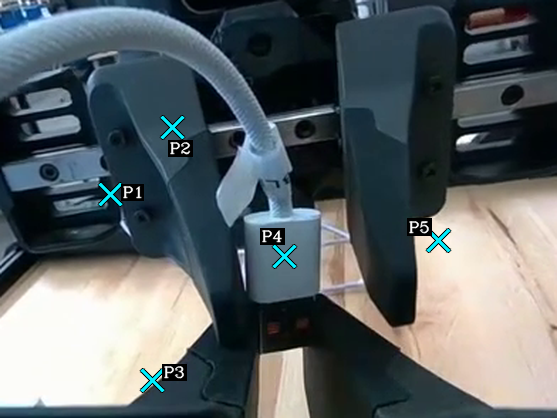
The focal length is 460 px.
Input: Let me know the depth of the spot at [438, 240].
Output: about 43.2 centimetres
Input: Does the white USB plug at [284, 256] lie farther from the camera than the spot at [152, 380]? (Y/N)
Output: N
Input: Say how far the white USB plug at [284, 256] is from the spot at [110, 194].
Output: about 9.1 centimetres
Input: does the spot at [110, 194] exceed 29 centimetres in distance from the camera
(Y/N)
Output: N
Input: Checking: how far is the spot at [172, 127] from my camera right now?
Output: about 11.1 centimetres
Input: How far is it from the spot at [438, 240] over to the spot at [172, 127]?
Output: about 36.7 centimetres
